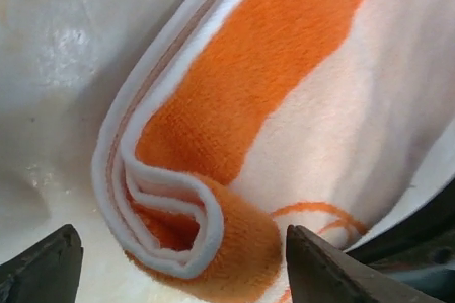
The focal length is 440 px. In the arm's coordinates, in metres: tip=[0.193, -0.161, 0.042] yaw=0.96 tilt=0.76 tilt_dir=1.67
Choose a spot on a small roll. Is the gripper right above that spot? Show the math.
Small roll: pixel (197, 231)
Where the gripper would land: (182, 237)
Error right in the image ≈ 0.000 m
Error up in the image ≈ 0.007 m
Image right, in the arm's axes = (cos(yaw), sin(yaw)) = (cos(0.96), sin(0.96)) = (0.574, 0.819)
Image up, in the arm's axes = (-sin(yaw), cos(yaw)) = (-0.819, 0.574)
Move = error right × image right + error up × image up = 0.000 × (0.574, 0.819) + 0.007 × (-0.819, 0.574) = (-0.006, 0.004) m
New position = tip + move = (0.193, -0.161) + (-0.006, 0.004) = (0.187, -0.157) m
Length of the move = √((-0.006)² + 0.004²) = 0.007 m
Lined up (within 0.02 m)? 0.007 < 0.02, so yes
